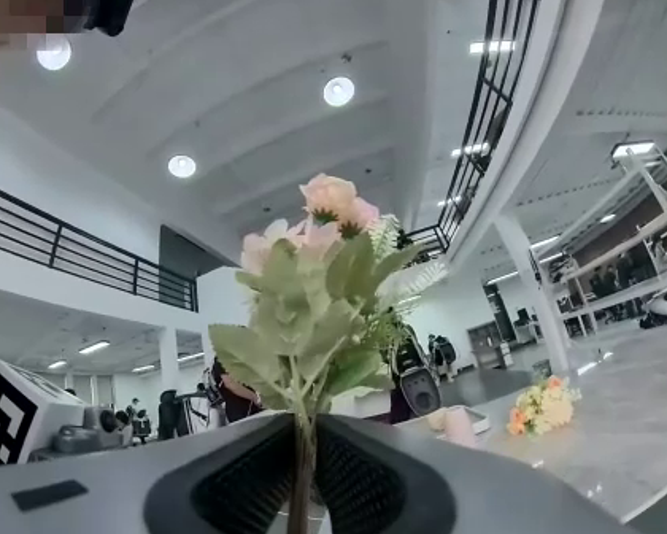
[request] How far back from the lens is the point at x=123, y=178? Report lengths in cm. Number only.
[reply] 394.9
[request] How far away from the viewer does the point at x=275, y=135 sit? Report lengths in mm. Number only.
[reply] 5318
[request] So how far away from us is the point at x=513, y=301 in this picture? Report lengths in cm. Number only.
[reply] 662.2
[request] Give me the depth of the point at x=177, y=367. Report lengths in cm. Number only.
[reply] 355.4
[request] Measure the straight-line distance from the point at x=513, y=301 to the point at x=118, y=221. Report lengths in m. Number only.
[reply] 10.408
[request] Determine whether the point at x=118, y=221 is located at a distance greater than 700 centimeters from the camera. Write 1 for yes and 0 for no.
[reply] 0
